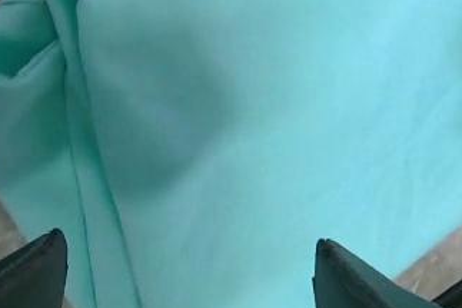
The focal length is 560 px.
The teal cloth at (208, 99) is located 5 cm from the end effector's fingertips.
